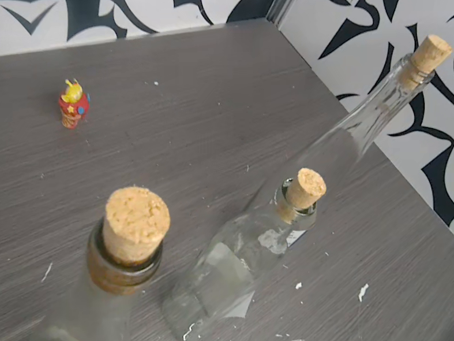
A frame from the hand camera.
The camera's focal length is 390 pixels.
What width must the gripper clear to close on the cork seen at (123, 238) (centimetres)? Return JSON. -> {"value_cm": 2.3}
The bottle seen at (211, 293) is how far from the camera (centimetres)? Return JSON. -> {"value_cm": 36.0}
